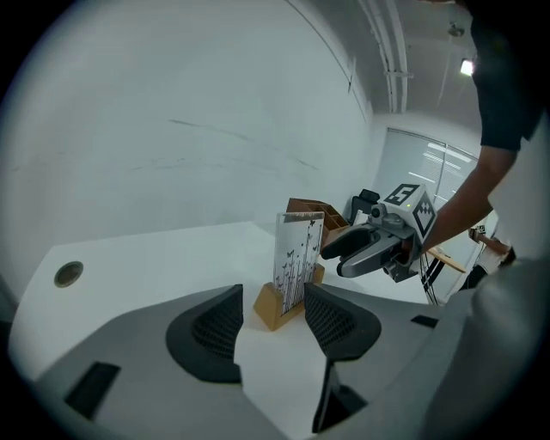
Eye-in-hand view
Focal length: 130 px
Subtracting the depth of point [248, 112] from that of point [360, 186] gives 1.55m.
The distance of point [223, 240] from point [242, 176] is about 0.38m.
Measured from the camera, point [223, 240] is 0.32m away.
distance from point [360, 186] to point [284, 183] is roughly 1.93m
